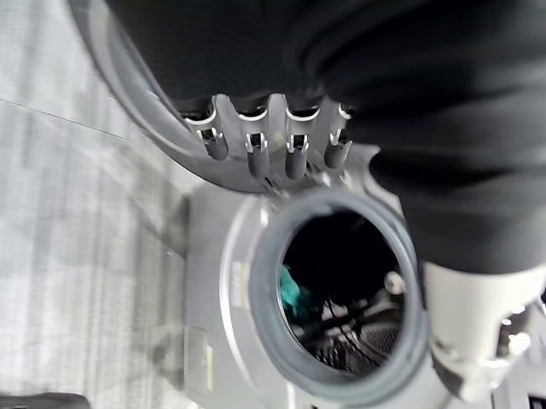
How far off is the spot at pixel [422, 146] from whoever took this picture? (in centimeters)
about 6.2 cm
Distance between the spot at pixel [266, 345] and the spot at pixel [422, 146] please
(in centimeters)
about 50.5 cm
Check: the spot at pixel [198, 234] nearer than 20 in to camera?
no
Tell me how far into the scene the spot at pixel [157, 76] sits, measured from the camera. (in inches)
about 3.2 in
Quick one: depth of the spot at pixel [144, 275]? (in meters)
about 0.637 m
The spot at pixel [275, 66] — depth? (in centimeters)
about 6.8 cm
